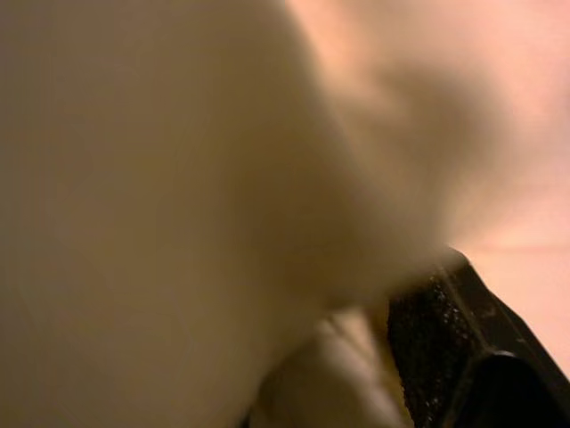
Input: Along the viewing direction, how far away is the point at (443,314) (mm)? Format: JSON
Output: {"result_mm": 66}
Input: From this vantage point, how far off is the point at (439,359) (mm)? Format: JSON
Output: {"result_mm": 66}
Input: Please estimate how far the point at (443,314) lies from the point at (370,341). Use mm. Format: JSON
Output: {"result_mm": 29}
Input: Going by depth from the camera, is the point at (370,341) the nearer one relative to the point at (453,300)? Format: JSON
Output: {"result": false}
